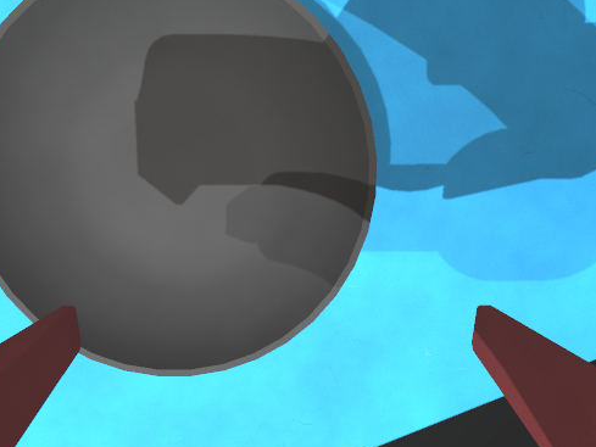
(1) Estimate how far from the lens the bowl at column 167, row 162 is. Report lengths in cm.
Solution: 22 cm.
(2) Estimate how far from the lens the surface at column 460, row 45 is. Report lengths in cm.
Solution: 22 cm.
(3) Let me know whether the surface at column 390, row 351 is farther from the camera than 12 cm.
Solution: Yes.
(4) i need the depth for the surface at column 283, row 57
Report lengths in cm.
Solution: 20 cm.
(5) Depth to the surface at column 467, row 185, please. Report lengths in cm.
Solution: 23 cm.
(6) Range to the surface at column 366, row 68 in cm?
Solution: 22 cm.
